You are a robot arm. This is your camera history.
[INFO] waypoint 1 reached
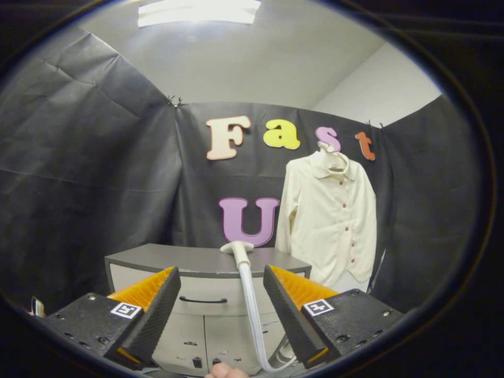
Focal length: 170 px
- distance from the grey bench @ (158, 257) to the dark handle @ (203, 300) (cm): 18.0
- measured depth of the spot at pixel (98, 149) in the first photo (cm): 38.4
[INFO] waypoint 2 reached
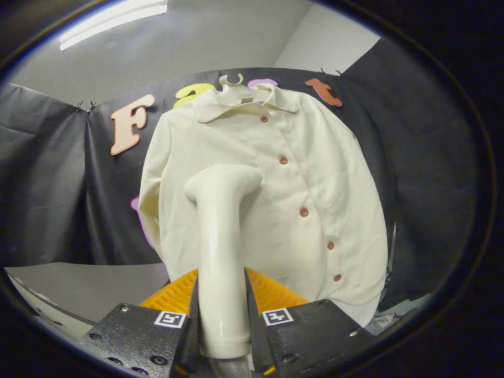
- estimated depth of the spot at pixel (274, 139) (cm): 29.6
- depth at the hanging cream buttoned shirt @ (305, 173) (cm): 28.8
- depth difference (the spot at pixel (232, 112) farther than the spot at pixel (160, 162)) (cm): 3.9
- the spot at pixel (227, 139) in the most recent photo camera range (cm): 28.2
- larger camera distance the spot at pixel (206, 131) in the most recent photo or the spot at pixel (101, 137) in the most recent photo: spot at pixel (101, 137) in the most recent photo
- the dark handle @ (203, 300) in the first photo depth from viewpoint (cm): 28.5
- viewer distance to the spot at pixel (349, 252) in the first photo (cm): 52.3
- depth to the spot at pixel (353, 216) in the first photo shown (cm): 57.6
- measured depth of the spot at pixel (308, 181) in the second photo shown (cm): 28.4
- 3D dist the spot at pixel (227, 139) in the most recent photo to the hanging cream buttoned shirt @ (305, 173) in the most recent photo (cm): 14.8
